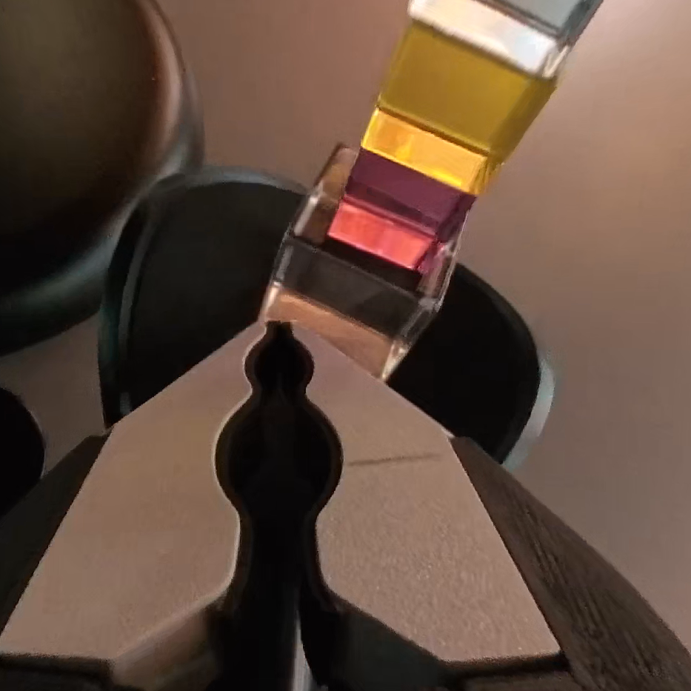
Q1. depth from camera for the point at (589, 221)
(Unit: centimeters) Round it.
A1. Its depth is about 34 cm.

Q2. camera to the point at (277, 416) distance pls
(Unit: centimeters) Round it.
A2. The point at (277, 416) sits about 14 cm away.

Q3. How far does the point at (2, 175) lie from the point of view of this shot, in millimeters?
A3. That's 214 mm.

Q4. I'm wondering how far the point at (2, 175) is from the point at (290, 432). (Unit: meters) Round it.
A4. Close to 0.16 m.

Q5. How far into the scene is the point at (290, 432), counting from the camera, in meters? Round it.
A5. It's roughly 0.14 m from the lens.

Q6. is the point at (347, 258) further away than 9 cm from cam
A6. Yes.

